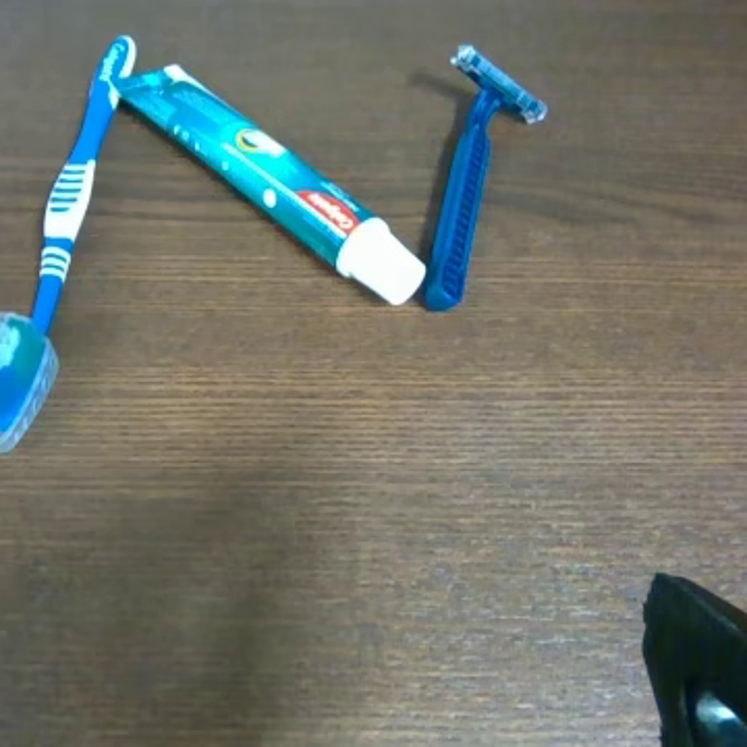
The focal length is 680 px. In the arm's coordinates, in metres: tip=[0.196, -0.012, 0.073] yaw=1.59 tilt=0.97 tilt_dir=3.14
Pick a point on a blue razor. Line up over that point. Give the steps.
Blue razor: at (505, 94)
Where the gripper would land: (276, 686)
Offset right in the picture: about 0.087 m
Offset up in the picture: about 0.213 m
Picture right, in the arm's axes = (cos(yaw), sin(yaw)) = (cos(1.59), sin(1.59)) = (-0.019, 1.000)
Picture up, in the arm's axes = (-sin(yaw), cos(yaw)) = (-1.000, -0.019)
Move = offset right * picture right + offset up * picture up = 0.087 * (-0.019, 1.000) + 0.213 * (-1.000, -0.019) = (-0.215, 0.083) m
Target = tip + move = (0.196, -0.012) + (-0.215, 0.083) = (-0.019, 0.071) m
Distance to move = sqrt((-0.215)^2 + 0.083^2) = 0.230 m
Lined up to begin with (within 0.02 m)? 0.230 >= 0.02, so no
